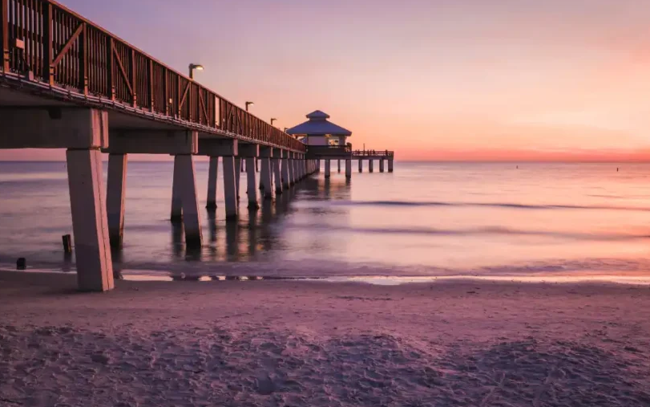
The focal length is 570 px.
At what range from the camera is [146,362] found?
274 inches

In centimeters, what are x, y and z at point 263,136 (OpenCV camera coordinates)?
(-467, -511, 4327)

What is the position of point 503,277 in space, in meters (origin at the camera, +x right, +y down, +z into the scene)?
(5.37, 2.21, 17.18)

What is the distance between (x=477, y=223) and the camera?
3483cm

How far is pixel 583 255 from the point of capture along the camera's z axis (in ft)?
74.1

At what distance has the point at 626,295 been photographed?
506 inches

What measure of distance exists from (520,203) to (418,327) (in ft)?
151

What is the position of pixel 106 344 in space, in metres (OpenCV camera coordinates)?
(-2.85, 1.84, 7.53)

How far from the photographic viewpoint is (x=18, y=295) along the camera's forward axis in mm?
11606

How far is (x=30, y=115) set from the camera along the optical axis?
1179cm

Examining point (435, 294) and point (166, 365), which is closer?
point (166, 365)

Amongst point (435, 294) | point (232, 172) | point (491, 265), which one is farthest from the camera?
point (232, 172)

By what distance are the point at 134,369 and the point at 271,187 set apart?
42259 mm

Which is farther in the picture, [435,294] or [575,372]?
[435,294]

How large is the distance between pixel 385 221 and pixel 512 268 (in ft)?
51.3

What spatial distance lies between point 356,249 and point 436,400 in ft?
58.6

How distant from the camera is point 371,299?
40.1ft

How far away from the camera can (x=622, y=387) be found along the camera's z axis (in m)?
6.44

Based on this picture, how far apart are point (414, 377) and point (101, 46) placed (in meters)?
10.3

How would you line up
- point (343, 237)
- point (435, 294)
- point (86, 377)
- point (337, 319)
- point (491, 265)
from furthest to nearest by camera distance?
1. point (343, 237)
2. point (491, 265)
3. point (435, 294)
4. point (337, 319)
5. point (86, 377)

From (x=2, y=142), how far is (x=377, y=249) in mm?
15348

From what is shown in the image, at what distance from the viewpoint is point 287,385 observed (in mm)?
6419
